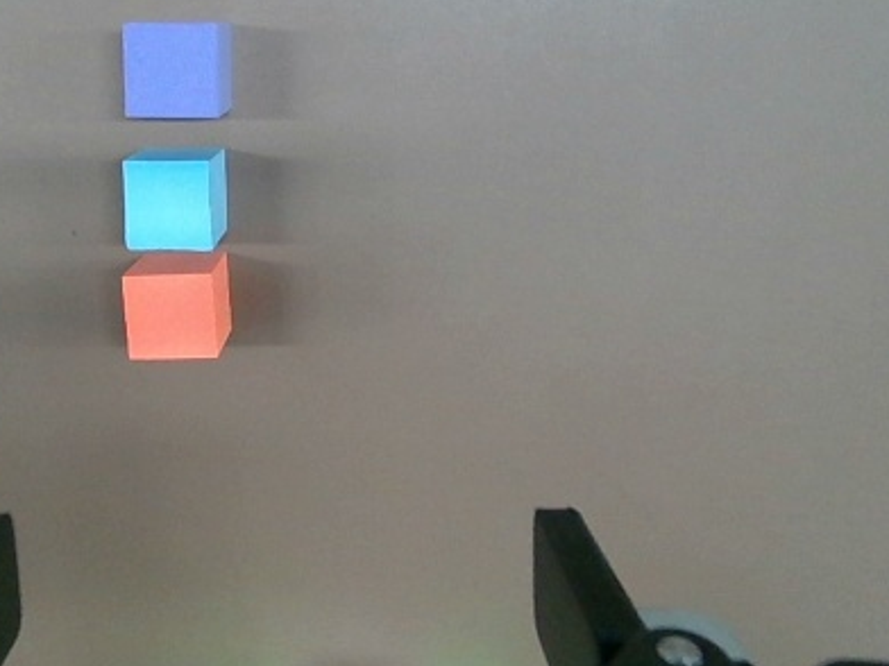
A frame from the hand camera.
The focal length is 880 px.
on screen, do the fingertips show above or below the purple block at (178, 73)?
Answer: below
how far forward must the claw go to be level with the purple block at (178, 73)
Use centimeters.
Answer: 40.9
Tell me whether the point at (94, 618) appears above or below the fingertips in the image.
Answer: below
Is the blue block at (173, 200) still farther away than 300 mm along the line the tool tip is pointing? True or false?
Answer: true
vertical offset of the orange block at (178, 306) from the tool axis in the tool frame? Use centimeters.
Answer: 5.7 down
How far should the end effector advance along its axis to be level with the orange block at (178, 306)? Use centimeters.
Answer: 42.7
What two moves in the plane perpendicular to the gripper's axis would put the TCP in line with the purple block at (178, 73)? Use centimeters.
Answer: 8.5 left / 9.8 up
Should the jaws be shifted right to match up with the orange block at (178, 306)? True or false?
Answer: false
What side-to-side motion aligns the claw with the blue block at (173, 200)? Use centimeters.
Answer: 9.1 left
